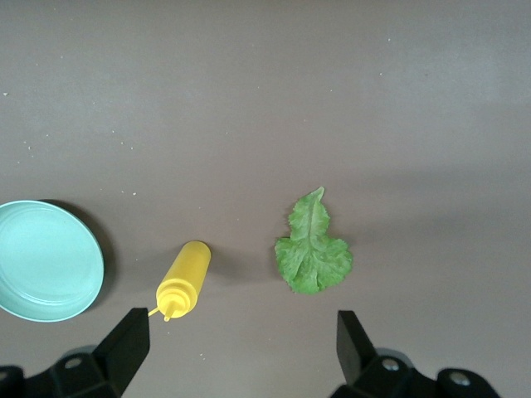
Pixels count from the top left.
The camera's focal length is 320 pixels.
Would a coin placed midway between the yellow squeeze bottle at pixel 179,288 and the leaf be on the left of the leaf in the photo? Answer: yes
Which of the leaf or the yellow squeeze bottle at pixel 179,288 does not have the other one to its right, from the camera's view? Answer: the leaf
